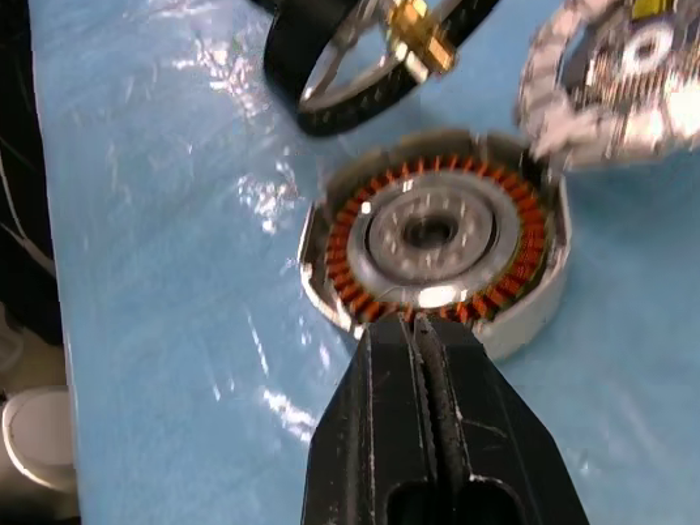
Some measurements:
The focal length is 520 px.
**By what amount is point (x=69, y=4) deeper than point (x=408, y=81)? I need it in centimeters. Roughly is fine.**
36 cm

**How far off is point (x=580, y=331) from whoever took this picture? I need it in centimeters. Roughly is fine.**
18 cm

**Where along the depth axis is point (x=173, y=217), counting from the camera? I need it in centimeters. Roughly is fine.**
28 cm

**what depth is point (x=63, y=197) at
I need it in centimeters. Roughly is fine.**
32 cm

**I'd like the distance from the camera to point (x=190, y=429). I need it in centimeters. Roughly is fine.**
20 cm

**the depth at point (x=178, y=520)? I need it in centimeters. Roughly is fine.**
18 cm

**Using depth, how far is point (x=190, y=429) from point (x=69, y=4)? I need it in centimeters. Roughly is fine.**
49 cm

**How far apart, point to point, are point (x=178, y=520) and point (x=63, y=197)? I need it in centimeters. Roughly is fine.**
23 cm

